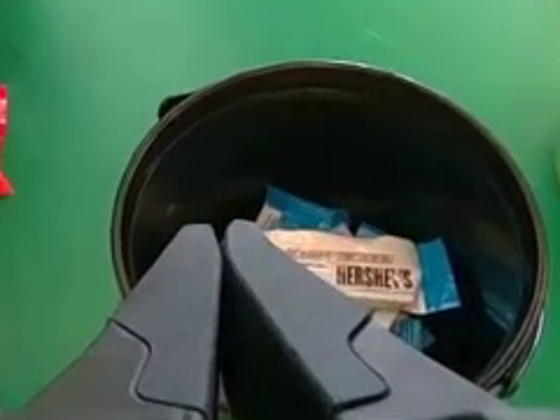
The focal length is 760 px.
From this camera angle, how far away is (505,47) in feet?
1.526

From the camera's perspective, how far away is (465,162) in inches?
12.13

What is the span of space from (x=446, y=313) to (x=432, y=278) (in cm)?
1.5

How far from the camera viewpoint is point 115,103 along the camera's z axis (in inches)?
17.38

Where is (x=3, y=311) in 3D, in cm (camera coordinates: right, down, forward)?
(-14.1, 5.2, 37.5)

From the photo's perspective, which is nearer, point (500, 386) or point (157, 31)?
point (500, 386)

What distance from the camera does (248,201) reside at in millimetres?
359

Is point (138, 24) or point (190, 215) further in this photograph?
point (138, 24)

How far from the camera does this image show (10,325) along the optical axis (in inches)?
14.61

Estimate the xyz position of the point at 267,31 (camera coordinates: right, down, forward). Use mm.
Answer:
(-9, -112, 471)

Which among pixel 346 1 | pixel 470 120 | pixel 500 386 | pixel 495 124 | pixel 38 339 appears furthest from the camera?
pixel 346 1

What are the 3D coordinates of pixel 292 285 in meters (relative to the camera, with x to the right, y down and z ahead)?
(0.001, 0.008, 0.084)

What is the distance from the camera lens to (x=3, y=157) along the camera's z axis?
16.59 inches

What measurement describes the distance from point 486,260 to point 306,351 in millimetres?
257

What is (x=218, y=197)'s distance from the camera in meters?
0.344

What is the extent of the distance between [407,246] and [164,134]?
114 mm

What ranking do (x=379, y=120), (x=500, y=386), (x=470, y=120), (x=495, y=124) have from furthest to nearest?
(x=495, y=124) → (x=379, y=120) → (x=470, y=120) → (x=500, y=386)

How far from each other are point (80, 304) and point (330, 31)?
0.226 meters

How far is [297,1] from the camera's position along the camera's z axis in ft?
1.588

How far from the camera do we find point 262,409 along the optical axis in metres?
0.081

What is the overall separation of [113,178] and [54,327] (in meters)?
0.090

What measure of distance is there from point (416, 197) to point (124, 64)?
0.209m
